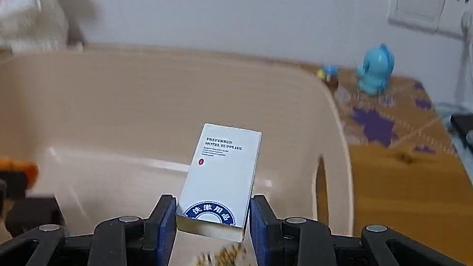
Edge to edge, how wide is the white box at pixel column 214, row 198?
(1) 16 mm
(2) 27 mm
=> (2) 27 mm
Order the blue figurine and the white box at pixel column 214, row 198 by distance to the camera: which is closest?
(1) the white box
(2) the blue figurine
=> (1) the white box
